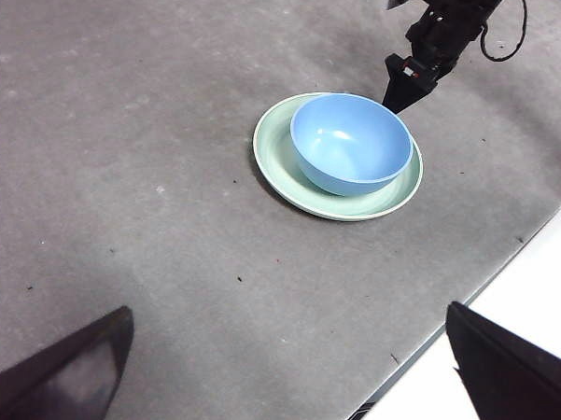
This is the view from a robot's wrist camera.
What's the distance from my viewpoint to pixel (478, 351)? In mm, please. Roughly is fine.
Approximately 101 mm.
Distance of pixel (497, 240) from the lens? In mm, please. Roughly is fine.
Pixel (497, 240) sits about 469 mm away.
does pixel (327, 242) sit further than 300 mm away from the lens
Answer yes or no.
Yes
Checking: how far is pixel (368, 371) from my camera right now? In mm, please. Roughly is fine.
366 mm.
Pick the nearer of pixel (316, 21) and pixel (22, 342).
It's pixel (22, 342).
